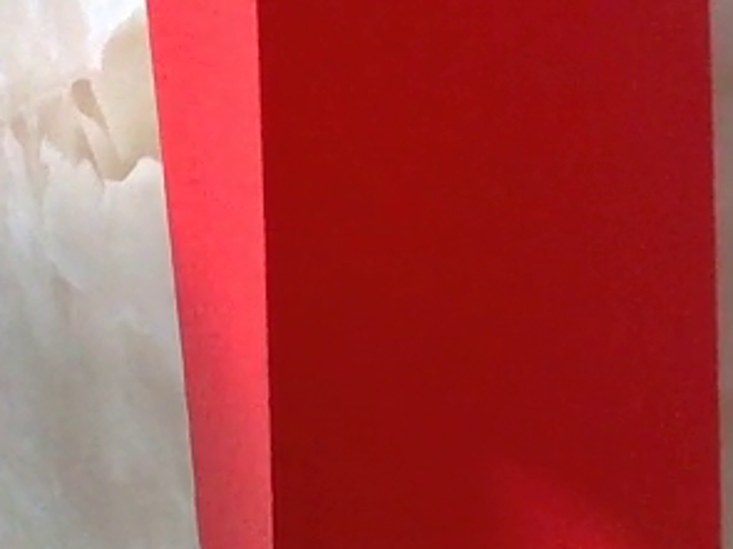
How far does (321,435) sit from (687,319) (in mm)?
36

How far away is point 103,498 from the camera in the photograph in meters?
0.218

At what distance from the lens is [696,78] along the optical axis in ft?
0.298

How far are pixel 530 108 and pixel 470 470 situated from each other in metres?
0.033

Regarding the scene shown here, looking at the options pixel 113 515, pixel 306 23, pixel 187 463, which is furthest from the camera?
pixel 113 515

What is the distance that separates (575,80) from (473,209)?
1.4 centimetres

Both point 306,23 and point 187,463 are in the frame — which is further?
point 187,463

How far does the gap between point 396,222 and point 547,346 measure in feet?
0.061

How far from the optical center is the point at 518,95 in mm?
87

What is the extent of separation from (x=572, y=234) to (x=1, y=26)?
16.6 centimetres

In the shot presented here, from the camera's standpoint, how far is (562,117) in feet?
0.290

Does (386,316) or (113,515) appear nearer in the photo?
(386,316)

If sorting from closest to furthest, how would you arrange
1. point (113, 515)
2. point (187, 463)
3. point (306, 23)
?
point (306, 23), point (187, 463), point (113, 515)

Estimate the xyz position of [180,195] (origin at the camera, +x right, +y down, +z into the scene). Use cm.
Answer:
(-3.1, -1.3, 15.9)

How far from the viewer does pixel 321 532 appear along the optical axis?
0.089 metres

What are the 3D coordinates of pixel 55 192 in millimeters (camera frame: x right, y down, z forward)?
(-67, -18, 207)

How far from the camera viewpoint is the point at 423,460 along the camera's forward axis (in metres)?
0.091

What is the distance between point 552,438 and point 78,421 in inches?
6.09

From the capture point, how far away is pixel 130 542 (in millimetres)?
212

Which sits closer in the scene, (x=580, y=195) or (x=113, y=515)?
(x=580, y=195)

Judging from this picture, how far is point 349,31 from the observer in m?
0.083

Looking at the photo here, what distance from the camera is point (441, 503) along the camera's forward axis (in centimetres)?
9.2

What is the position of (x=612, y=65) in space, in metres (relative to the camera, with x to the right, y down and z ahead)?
(0.021, -0.018, 0.089)
